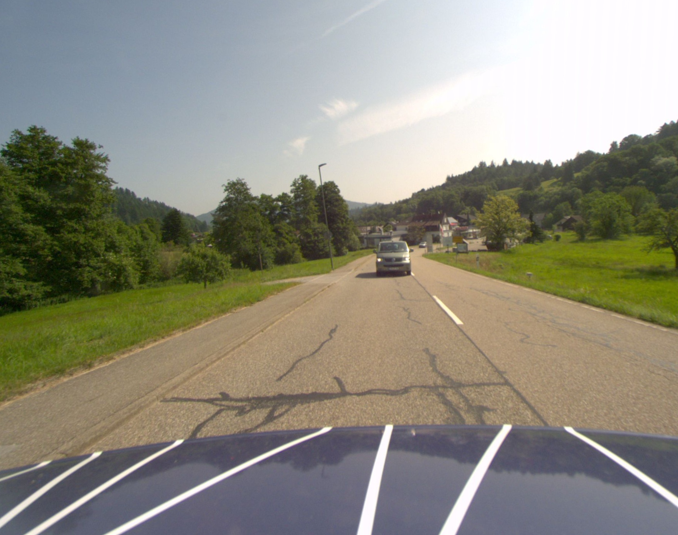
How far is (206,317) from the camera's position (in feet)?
29.2

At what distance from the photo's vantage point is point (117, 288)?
157ft

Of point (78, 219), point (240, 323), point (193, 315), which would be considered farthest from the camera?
point (78, 219)

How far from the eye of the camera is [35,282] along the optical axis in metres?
42.6

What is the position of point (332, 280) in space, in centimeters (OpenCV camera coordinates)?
(-13, 67, 1891)

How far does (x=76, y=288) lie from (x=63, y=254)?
4.66 metres

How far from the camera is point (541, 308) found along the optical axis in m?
8.92

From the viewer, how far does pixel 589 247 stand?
57.3 metres

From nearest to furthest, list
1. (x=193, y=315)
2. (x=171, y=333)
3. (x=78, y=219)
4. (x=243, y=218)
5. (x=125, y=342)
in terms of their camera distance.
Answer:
(x=125, y=342), (x=171, y=333), (x=193, y=315), (x=78, y=219), (x=243, y=218)

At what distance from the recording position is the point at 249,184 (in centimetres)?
6867

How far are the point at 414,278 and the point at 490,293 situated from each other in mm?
6344

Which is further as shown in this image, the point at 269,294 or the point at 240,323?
the point at 269,294

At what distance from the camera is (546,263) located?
43.6 meters

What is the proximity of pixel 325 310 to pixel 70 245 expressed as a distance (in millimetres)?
44660

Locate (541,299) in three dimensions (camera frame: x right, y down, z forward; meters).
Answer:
(6.61, 1.04, 10.46)

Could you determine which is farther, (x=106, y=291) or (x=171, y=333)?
(x=106, y=291)

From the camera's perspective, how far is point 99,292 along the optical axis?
4716cm

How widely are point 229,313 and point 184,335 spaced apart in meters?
2.14

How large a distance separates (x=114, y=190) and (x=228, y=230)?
1926 cm

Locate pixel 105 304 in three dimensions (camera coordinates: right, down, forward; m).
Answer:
(-22.75, 3.58, 39.19)

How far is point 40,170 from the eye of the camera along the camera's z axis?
46.5 meters

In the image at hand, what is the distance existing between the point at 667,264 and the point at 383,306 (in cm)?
3981

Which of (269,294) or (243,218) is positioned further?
(243,218)
